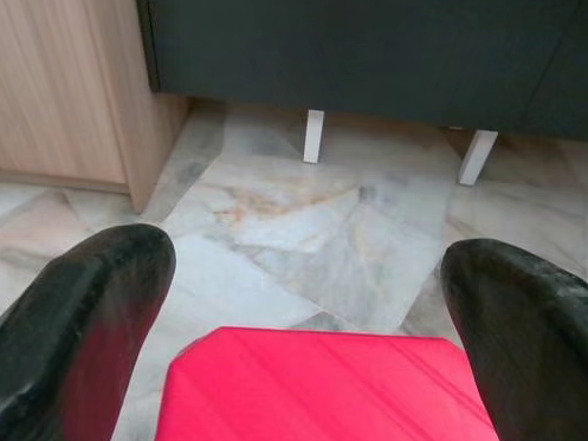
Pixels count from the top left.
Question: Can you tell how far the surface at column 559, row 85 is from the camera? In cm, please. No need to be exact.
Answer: 92 centimetres.

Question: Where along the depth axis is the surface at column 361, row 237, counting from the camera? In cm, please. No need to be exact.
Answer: 107 centimetres.

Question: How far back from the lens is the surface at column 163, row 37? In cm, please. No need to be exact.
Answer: 92 centimetres.

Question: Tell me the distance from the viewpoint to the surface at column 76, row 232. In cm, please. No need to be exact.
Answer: 99 centimetres.

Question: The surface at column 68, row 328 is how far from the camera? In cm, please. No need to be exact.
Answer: 6 centimetres.

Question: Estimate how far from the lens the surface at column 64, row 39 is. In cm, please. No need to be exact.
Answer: 76 centimetres.

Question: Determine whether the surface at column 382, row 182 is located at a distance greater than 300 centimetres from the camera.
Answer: No.

